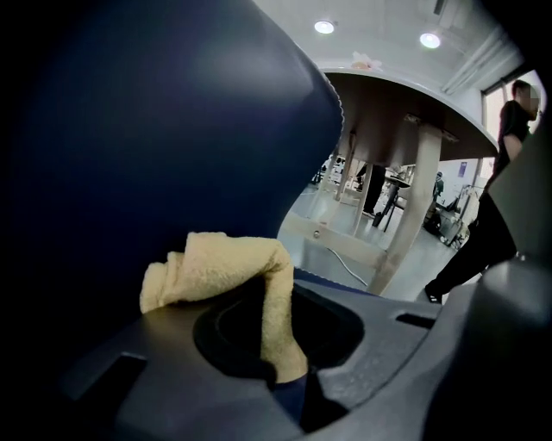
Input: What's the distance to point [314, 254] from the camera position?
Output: roughly 965 mm
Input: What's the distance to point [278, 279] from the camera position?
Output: roughly 95 mm
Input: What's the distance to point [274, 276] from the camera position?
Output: roughly 95 mm
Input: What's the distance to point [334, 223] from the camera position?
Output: roughly 1631 mm
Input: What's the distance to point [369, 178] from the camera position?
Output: roughly 1000 mm
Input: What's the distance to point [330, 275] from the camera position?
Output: roughly 782 mm
